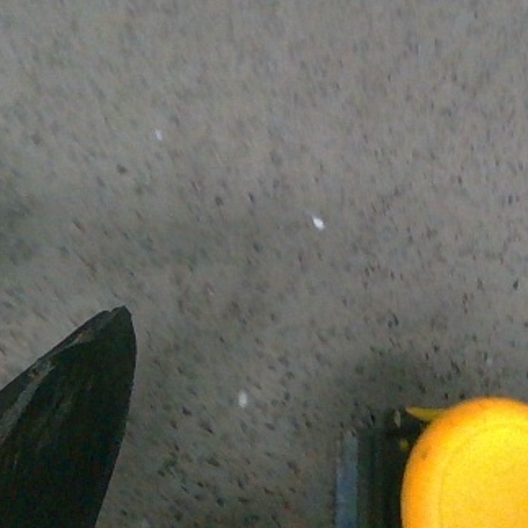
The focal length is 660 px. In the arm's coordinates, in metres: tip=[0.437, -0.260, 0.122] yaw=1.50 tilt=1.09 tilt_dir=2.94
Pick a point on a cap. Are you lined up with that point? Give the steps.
Cap: pixel (501, 489)
Going straight down, the gripper lands at: (277, 430)
Offset right in the picture ≈ 0.019 m
Offset up in the picture ≈ -0.023 m
Picture right, in the arm's axes = (cos(yaw), sin(yaw)) = (cos(1.50), sin(1.50)) = (0.071, 0.997)
Picture up, in the arm's axes = (-sin(yaw), cos(yaw)) = (-0.997, 0.071)
Move = offset right * picture right + offset up * picture up = 0.019 * (0.071, 0.997) + (-0.023) * (-0.997, 0.071) = (0.024, 0.017) m
Goal = tip + move = (0.437, -0.260) + (0.024, 0.017) = (0.461, -0.243) m
Length of the move = sqrt(0.024^2 + 0.017^2) = 0.029 m
Lined up (within 0.02 m)? 0.029 >= 0.02, so no
